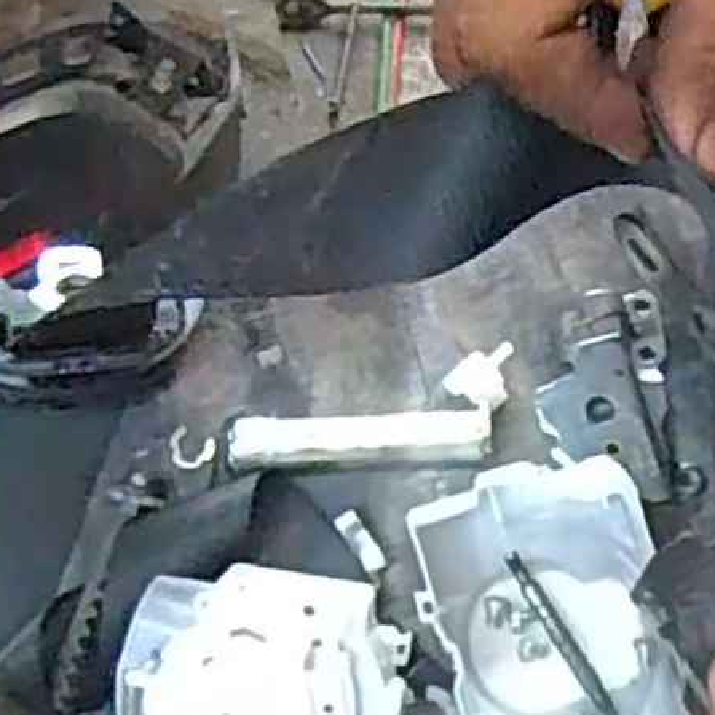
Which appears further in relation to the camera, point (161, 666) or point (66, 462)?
point (66, 462)

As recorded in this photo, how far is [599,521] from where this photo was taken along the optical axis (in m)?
0.452

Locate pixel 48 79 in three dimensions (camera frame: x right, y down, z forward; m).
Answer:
(-0.245, -0.221, 1.007)

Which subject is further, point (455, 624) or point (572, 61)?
point (455, 624)

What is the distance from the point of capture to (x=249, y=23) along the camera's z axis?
151.2 cm

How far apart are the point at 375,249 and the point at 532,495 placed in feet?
0.566

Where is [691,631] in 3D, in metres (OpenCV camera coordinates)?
(0.063, 0.052, 0.238)

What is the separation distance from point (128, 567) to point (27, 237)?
26.05 inches

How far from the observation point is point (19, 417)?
1.604ft

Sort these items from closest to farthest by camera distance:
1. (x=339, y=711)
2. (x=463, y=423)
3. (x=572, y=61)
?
(x=572, y=61)
(x=339, y=711)
(x=463, y=423)

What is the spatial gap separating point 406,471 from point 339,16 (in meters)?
1.133

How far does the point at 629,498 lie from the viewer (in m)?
0.448

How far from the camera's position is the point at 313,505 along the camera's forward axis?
18.29 inches

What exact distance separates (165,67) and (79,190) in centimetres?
14.0

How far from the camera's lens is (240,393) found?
19.01 inches

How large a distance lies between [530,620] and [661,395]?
9.5 centimetres

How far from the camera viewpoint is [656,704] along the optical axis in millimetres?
435

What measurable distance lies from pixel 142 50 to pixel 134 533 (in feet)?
2.365

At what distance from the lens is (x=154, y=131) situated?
3.604 ft

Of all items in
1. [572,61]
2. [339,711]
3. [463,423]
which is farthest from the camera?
[463,423]

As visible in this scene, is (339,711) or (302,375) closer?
(339,711)

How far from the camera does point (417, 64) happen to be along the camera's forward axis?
146.0 cm

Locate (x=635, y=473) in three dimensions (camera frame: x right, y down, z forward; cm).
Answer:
(9.9, 4.1, 44.6)
